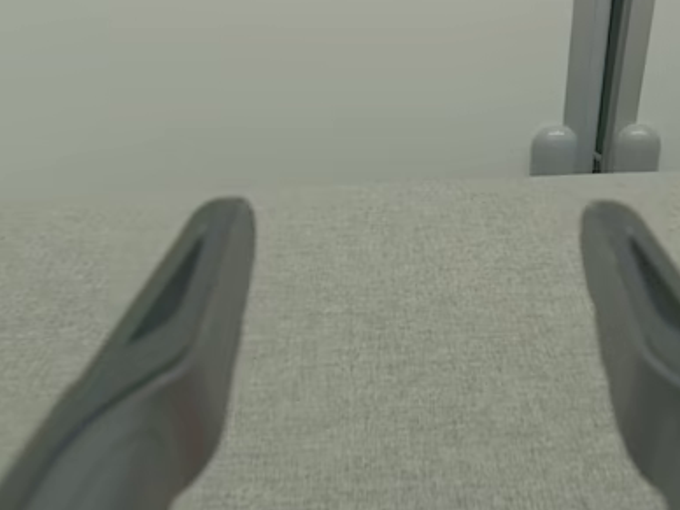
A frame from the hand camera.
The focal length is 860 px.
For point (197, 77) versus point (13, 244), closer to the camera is point (13, 244).
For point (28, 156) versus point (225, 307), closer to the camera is point (225, 307).
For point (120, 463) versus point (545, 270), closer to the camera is point (120, 463).
